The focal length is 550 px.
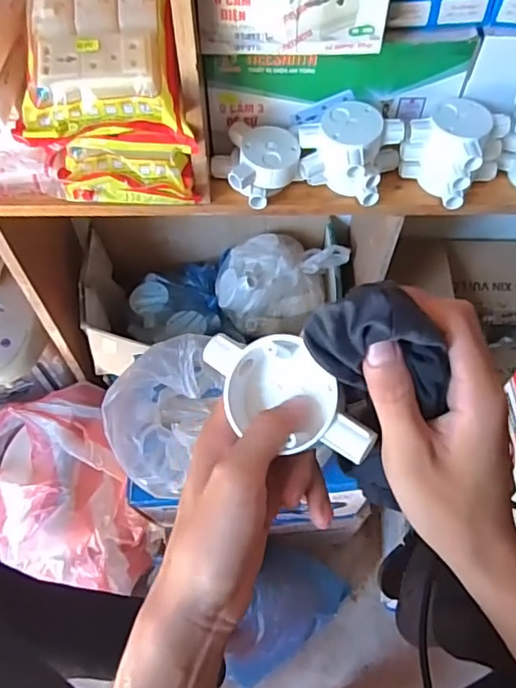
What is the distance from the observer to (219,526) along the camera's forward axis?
271mm

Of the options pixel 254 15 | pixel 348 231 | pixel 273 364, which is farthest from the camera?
pixel 348 231

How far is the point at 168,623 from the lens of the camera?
27.3 centimetres

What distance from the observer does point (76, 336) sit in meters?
0.91

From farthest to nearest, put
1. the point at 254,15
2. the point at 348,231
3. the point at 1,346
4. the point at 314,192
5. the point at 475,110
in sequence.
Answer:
1. the point at 348,231
2. the point at 1,346
3. the point at 314,192
4. the point at 475,110
5. the point at 254,15

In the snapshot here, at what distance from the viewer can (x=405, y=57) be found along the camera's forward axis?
1.882 ft

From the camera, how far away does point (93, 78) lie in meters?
0.49

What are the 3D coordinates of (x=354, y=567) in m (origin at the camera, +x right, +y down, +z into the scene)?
(0.191, 0.443, 1.060)

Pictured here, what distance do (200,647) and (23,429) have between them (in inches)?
29.55

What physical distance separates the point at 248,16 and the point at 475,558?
474 mm

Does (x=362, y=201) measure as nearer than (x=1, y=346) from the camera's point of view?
Yes

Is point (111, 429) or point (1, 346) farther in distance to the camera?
point (1, 346)

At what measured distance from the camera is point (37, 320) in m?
0.84

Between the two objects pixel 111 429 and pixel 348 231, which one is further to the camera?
pixel 348 231

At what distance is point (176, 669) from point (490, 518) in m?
0.18

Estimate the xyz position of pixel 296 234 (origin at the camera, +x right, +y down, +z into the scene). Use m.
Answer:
(0.068, -0.188, 0.947)

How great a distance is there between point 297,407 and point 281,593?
691 mm

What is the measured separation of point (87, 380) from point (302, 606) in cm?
53.9

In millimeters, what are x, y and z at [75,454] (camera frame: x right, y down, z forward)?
(-288, 176, 869)

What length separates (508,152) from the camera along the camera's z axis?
2.116 feet

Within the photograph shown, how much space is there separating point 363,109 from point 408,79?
0.06 meters

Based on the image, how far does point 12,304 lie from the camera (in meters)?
0.85

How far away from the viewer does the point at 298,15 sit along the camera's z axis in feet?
1.62
